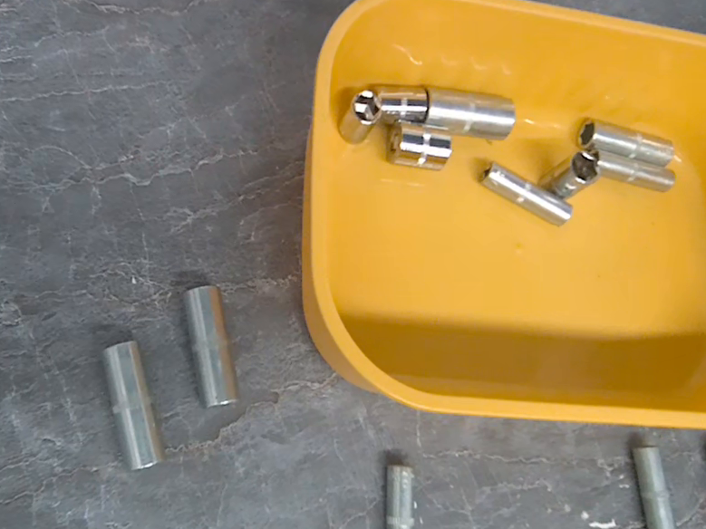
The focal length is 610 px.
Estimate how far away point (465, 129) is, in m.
0.304
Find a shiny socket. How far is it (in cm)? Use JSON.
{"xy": [536, 200], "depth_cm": 30.3}
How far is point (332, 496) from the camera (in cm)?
26.5
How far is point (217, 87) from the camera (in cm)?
29.6
